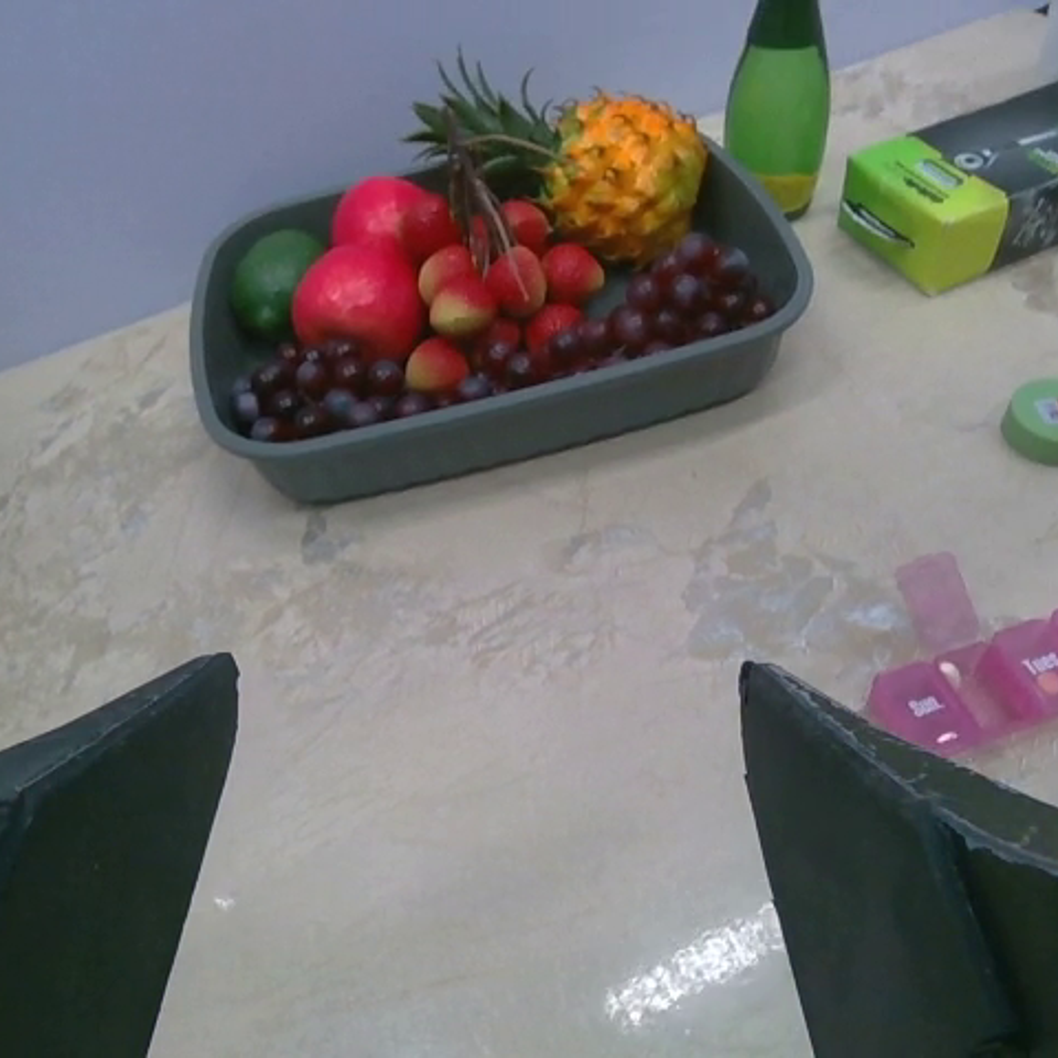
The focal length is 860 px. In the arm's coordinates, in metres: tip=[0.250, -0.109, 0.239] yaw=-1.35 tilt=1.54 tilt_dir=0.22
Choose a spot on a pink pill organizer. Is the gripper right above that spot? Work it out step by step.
Pink pill organizer: at (981, 688)
Spot straight below the gripper: (591, 987)
Offset right in the image ~ 0.171 m
Offset up in the image ~ 0.102 m
Image right, in the arm's axes = (cos(yaw), sin(yaw)) = (cos(-1.35), sin(-1.35)) = (0.219, -0.976)
Image up, in the arm's axes = (-sin(yaw), cos(yaw)) = (0.976, 0.219)
Move = offset right * image right + offset up * image up = 0.171 * (0.219, -0.976) + 0.102 * (0.976, 0.219) = (0.137, -0.145) m
Target = tip + move = (0.250, -0.109) + (0.137, -0.145) = (0.387, -0.254) m
Length of the move = sqrt(0.137**2 + (-0.145)**2) = 0.199 m
Lined up (within 0.02 m)? 0.199 >= 0.02, so no
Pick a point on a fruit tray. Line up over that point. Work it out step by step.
Fruit tray: at (565, 413)
Spot straight below the gripper: (591, 987)
Offset right in the image ~ 0.003 m
Offset up in the image ~ 0.269 m
Image right, in the arm's axes = (cos(yaw), sin(yaw)) = (cos(-1.35), sin(-1.35)) = (0.219, -0.976)
Image up, in the arm's axes = (-sin(yaw), cos(yaw)) = (0.976, 0.219)
Move = offset right * image right + offset up * image up = 0.003 * (0.219, -0.976) + 0.269 * (0.976, 0.219) = (0.263, 0.056) m
Target = tip + move = (0.250, -0.109) + (0.263, 0.056) = (0.513, -0.053) m
Length of the move = sqrt(0.263**2 + 0.056**2) = 0.269 m
Lined up before moving (within 0.02 m)? 0.269 >= 0.02, so no
